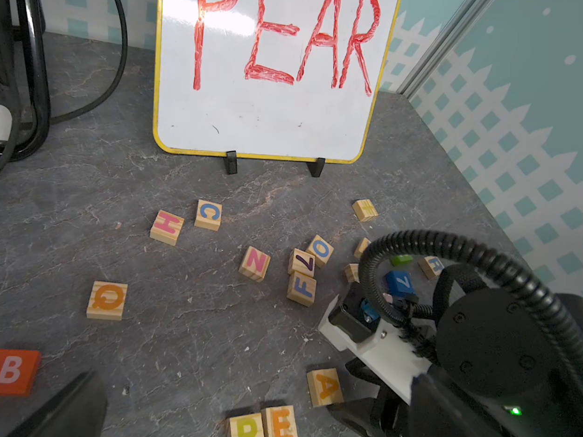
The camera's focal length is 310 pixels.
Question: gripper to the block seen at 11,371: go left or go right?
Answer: left

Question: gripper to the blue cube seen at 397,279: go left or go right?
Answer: right

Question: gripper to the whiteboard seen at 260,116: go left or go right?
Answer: right

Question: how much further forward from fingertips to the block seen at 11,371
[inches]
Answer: approx. 4.0 inches

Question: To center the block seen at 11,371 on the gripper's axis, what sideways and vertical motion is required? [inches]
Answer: left by 7.3 inches, down by 4.7 inches

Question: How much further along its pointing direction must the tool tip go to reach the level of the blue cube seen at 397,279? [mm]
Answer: approx. 287 millimeters

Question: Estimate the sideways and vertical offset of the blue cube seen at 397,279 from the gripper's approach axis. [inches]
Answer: right by 7.9 inches, down by 7.3 inches

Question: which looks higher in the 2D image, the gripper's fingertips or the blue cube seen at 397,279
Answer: the blue cube seen at 397,279

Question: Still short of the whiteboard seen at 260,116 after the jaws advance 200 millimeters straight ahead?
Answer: yes

